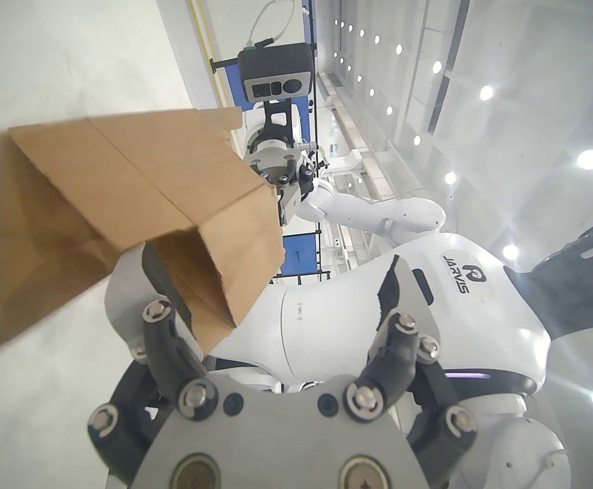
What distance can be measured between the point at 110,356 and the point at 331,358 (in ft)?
1.13

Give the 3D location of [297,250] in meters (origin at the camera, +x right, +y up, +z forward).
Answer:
(0.254, -0.026, 4.135)

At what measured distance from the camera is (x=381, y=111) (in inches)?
228.54

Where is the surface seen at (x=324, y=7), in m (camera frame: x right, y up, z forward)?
(1.059, 6.218, 5.276)

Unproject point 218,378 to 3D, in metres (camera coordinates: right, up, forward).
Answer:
(-0.019, -0.037, 0.062)

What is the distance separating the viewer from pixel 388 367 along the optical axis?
6.3 centimetres

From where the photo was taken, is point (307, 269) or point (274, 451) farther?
point (307, 269)

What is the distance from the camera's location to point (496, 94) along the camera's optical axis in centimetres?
318.8

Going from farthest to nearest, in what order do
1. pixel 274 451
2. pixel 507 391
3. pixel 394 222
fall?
pixel 394 222
pixel 507 391
pixel 274 451

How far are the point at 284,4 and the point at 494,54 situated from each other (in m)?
3.49

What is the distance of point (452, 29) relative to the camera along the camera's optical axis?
3.48 meters

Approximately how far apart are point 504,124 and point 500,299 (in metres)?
4.72

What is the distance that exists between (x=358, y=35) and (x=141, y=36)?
7.90m

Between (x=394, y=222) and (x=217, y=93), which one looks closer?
(x=394, y=222)

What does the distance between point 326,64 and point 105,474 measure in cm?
855.2

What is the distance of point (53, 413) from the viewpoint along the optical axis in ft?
0.60

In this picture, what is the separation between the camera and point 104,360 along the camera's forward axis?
256 millimetres

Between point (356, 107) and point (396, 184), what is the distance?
285.3cm

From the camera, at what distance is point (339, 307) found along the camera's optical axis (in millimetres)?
426

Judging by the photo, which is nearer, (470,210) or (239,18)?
(239,18)

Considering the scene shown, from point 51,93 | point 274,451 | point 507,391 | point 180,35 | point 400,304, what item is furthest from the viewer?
point 180,35

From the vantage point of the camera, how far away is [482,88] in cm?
337.2

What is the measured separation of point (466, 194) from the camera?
403.0 cm
